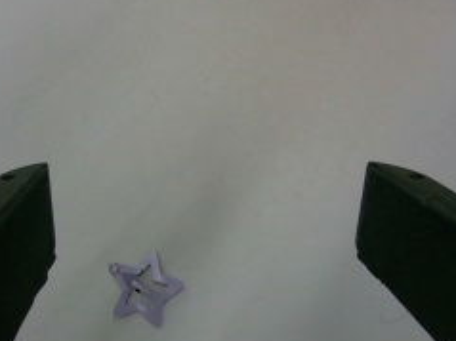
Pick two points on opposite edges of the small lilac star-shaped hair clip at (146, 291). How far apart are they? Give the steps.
Actual size ~ 2.5 cm
Edge pixels: (144, 260), (150, 323)
Size in the image = sqrt((150 - 144)**2 + (323 - 260)**2) = 63 px
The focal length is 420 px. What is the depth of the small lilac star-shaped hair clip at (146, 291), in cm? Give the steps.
Depth = focal length * actual size / size in the image = 420 * 2.5 / 63 = 16.7 cm
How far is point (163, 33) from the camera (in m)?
0.207
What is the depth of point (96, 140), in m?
0.189
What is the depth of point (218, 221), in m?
0.179
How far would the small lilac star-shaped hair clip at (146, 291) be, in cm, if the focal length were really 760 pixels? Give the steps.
Depth = focal length * actual size / size in the image = 760 * 2.5 / 63 = 30.2 cm
